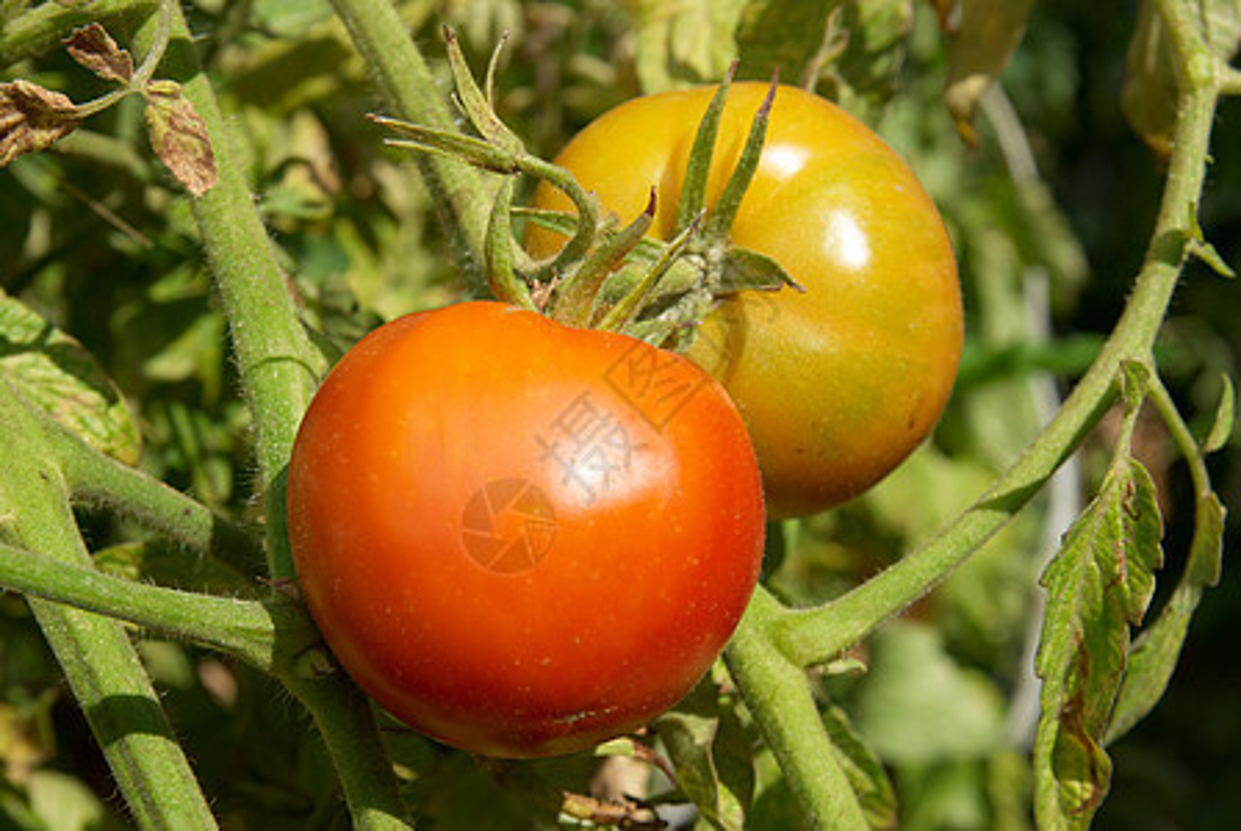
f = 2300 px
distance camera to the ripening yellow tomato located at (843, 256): 0.38 metres
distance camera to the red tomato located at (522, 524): 0.32 metres
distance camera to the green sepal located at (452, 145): 0.35 metres
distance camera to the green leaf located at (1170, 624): 0.42 metres
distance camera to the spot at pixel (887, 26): 0.49 metres
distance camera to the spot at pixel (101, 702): 0.34 metres
